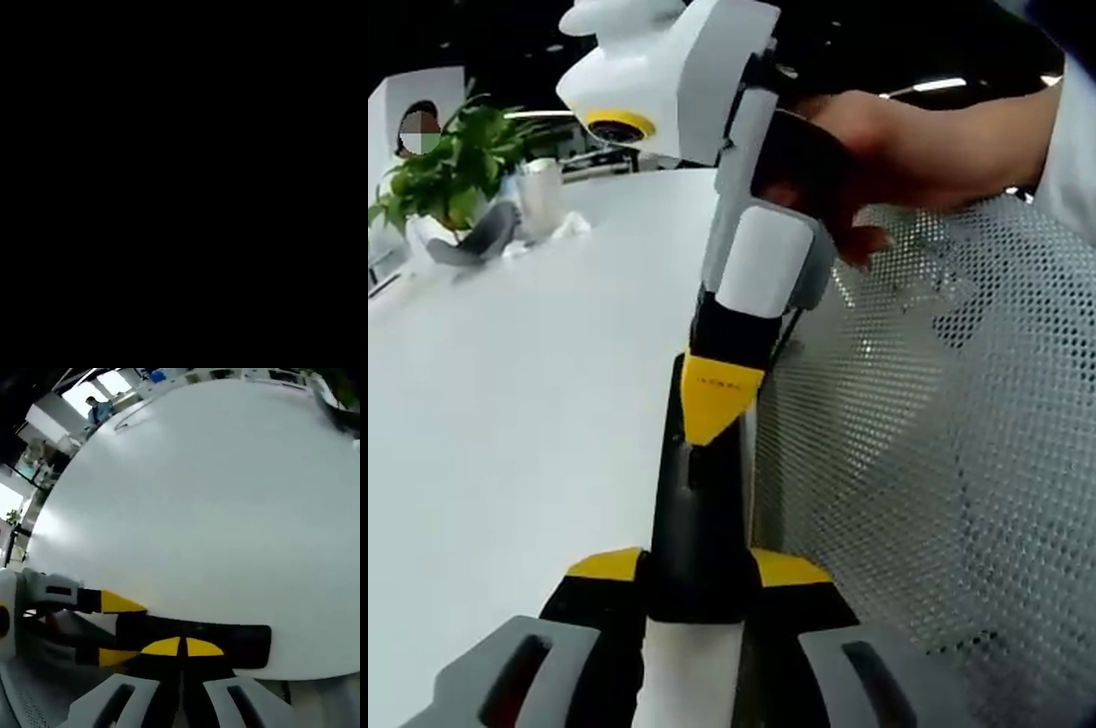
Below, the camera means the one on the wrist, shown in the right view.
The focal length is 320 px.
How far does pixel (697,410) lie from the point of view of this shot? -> Its depth is about 10.9 centimeters.
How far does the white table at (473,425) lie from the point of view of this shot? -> Its depth is about 15.6 centimeters.
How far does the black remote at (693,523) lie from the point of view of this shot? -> Its depth is about 10.8 centimeters.
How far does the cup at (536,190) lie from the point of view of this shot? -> Its depth is about 39.3 centimeters.
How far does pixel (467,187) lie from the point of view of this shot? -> Its depth is about 33.2 centimeters.
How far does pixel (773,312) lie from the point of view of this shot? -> Its depth is about 8.7 centimeters.
